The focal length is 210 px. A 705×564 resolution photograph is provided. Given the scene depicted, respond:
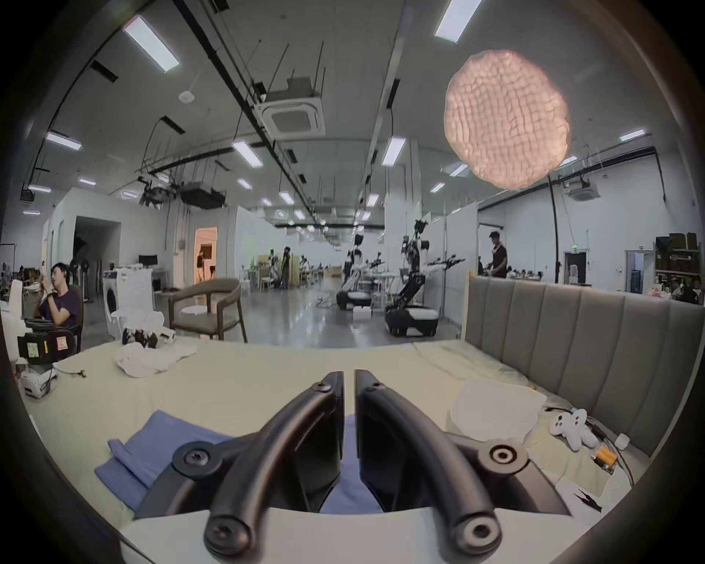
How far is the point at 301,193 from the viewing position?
745.7 centimetres

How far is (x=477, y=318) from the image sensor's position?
0.92 metres

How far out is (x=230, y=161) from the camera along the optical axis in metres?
5.55

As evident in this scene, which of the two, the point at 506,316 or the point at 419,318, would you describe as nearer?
the point at 506,316

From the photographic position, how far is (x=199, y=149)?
4414mm

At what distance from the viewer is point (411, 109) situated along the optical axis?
397.6 centimetres

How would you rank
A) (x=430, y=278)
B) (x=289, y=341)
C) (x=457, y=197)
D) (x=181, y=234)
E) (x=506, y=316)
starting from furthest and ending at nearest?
(x=457, y=197), (x=181, y=234), (x=430, y=278), (x=289, y=341), (x=506, y=316)

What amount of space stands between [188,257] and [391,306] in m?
7.55

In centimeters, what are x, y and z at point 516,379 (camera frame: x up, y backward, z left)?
(-35.3, -55.4, -59.8)

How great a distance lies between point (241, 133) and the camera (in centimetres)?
393.6

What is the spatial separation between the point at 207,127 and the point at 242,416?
257.73 inches

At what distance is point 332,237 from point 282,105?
5467 millimetres

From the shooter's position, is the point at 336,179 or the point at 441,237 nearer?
the point at 441,237

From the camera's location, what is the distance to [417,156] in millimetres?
5635

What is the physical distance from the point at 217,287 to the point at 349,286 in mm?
2868

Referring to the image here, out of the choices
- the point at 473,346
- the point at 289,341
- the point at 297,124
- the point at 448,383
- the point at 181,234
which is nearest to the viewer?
the point at 448,383

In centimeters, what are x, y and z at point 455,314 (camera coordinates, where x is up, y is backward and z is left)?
(-50.6, -299.4, -160.2)

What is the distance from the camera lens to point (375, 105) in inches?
156.64

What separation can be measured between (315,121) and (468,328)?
11.789ft

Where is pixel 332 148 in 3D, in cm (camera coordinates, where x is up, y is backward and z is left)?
(442.9, -599.0, 67.4)

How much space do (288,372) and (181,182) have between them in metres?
8.21

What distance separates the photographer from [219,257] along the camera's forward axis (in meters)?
6.32
